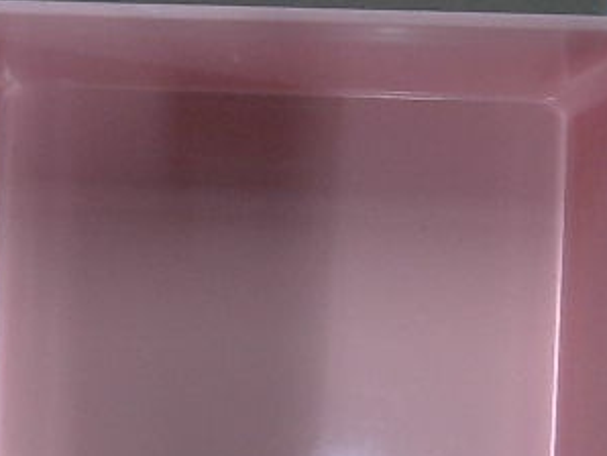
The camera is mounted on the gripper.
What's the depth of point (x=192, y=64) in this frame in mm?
Seen from the camera, point (x=192, y=64) lies at a depth of 329 mm.

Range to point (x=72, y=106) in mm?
From the viewpoint of this photo, point (x=72, y=106) is 374 mm away.

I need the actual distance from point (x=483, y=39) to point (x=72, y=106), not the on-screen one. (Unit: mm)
Between point (x=483, y=39) and point (x=72, y=106), the distance is 173 mm.

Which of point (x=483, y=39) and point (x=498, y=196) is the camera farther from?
Of the two, point (x=483, y=39) and point (x=498, y=196), the farther is point (x=498, y=196).

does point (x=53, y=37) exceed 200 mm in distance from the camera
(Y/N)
Y

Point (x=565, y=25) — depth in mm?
Judging by eye, point (x=565, y=25) is 264 mm from the camera.

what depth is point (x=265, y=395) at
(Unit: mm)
Point (x=265, y=395) has a depth from the camera of 370 mm.

